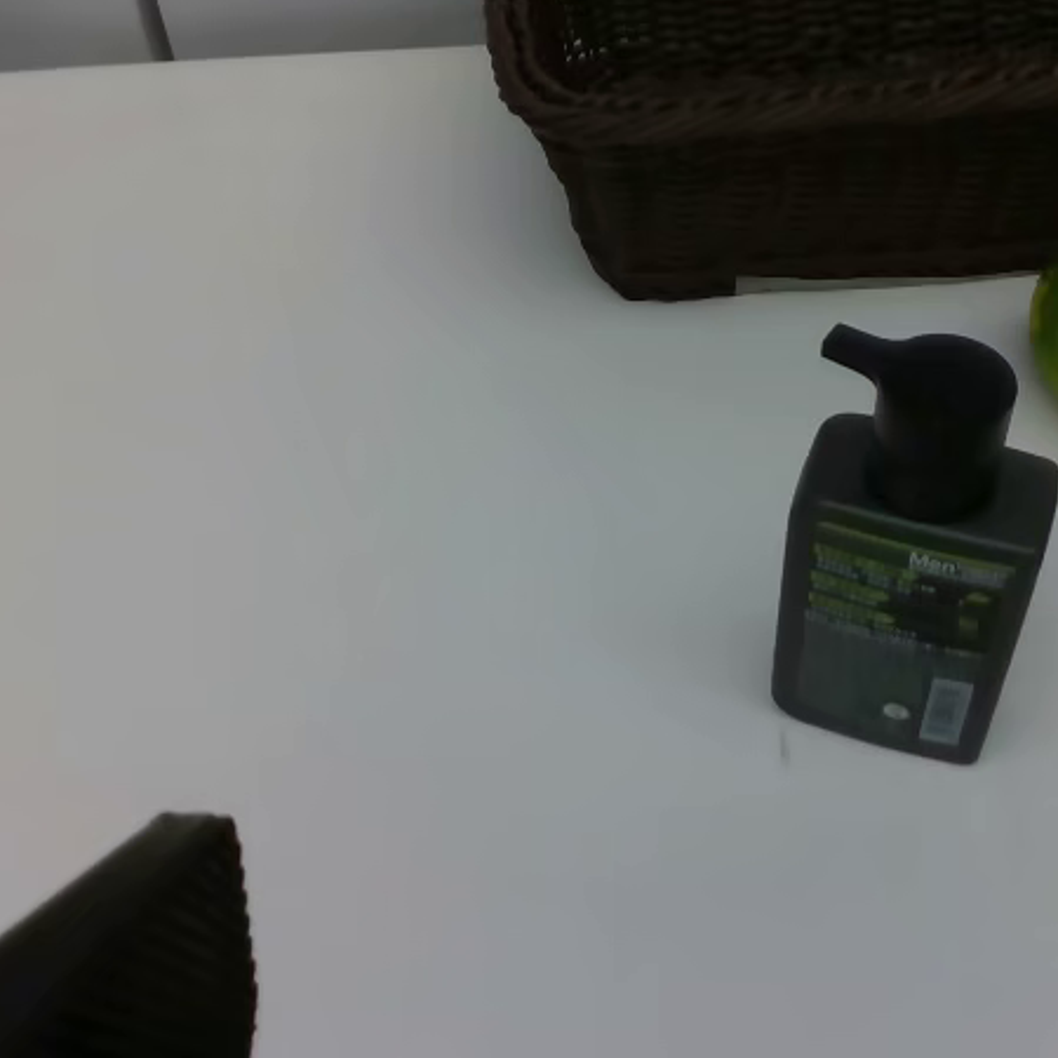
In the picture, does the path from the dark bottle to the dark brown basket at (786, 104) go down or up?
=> up
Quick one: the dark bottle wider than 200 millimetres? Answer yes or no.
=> no
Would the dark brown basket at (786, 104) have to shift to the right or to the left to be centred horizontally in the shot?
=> left
